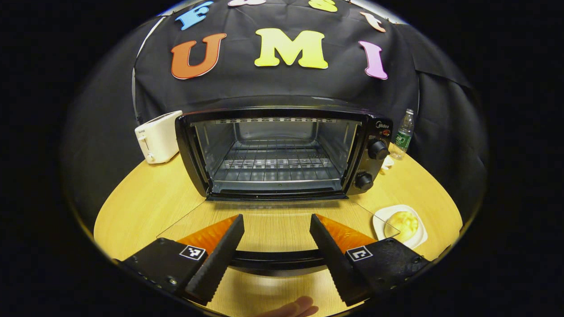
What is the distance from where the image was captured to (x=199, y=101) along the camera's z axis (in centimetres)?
57.5

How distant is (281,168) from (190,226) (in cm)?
23.9

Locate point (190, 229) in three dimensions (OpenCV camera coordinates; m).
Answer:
(-0.171, 0.150, 0.197)

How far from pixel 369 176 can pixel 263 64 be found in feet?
2.13

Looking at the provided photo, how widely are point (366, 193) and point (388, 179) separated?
0.11 metres

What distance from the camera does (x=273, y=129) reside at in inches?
16.84

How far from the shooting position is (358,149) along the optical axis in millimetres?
199

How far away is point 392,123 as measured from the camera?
0.556 ft

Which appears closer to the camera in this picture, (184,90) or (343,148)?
(343,148)

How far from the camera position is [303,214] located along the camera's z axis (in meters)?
0.25

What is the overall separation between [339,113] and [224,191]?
0.25 metres

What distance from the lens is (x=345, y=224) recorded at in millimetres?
219

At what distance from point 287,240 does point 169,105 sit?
857 mm

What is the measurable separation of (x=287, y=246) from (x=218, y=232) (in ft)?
0.45

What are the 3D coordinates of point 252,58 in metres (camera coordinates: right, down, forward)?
(-0.133, -0.523, 0.499)

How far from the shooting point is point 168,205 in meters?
0.24

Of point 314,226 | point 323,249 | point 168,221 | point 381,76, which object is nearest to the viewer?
point 323,249

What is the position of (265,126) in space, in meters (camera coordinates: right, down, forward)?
(-0.051, -0.109, 0.421)

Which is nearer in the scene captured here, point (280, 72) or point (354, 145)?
point (354, 145)

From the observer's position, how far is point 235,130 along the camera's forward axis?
412 millimetres

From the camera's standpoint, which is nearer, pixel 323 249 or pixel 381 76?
pixel 323 249

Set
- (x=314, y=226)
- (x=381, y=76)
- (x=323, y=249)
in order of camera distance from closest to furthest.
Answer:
(x=323, y=249), (x=314, y=226), (x=381, y=76)

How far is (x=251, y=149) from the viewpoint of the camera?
0.39 metres
